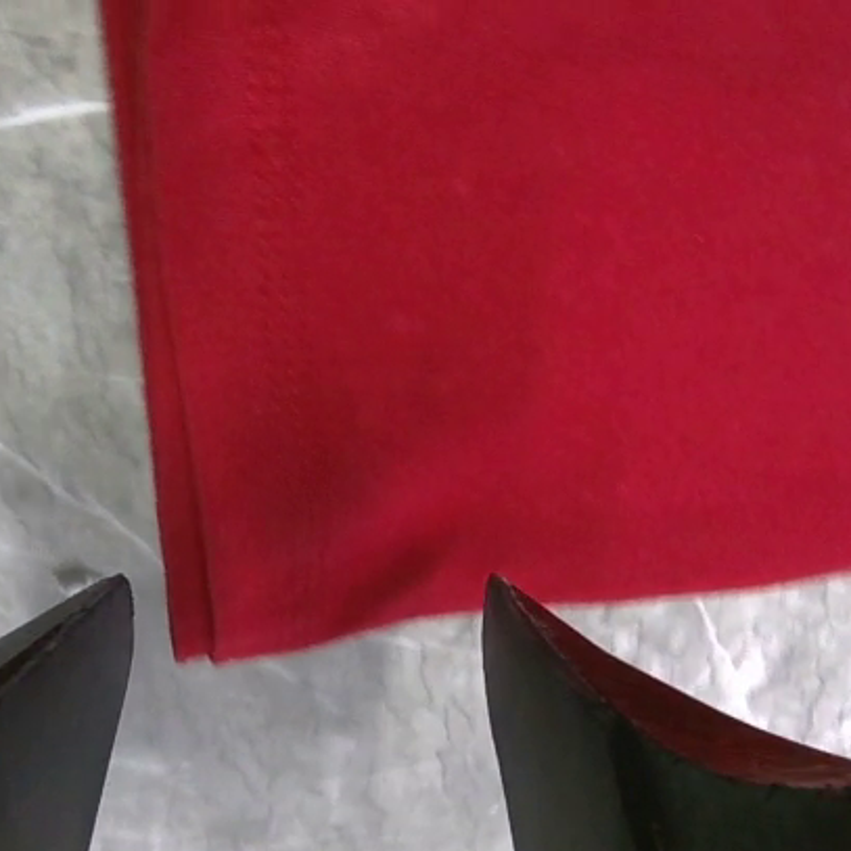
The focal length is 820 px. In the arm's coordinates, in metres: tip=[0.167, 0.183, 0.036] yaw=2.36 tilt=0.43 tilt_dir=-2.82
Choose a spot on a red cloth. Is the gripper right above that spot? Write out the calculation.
Red cloth: pixel (578, 297)
Where the gripper would land: (285, 539)
Offset right in the image ≈ 0.057 m
Offset up in the image ≈ 0.046 m
Image right, in the arm's axes = (cos(yaw), sin(yaw)) = (cos(2.36), sin(2.36)) = (-0.710, 0.704)
Image up, in the arm's axes = (-sin(yaw), cos(yaw)) = (-0.704, -0.710)
Move = offset right × image right + offset up × image up = 0.057 × (-0.710, 0.704) + 0.046 × (-0.704, -0.710) = (-0.073, 0.007) m
New position = tip + move = (0.167, 0.183) + (-0.073, 0.007) = (0.094, 0.190) m
Distance to move = √((-0.073)² + 0.007²) = 0.073 m
Lined up (within 0.02 m)? 0.073 ≥ 0.02, so no
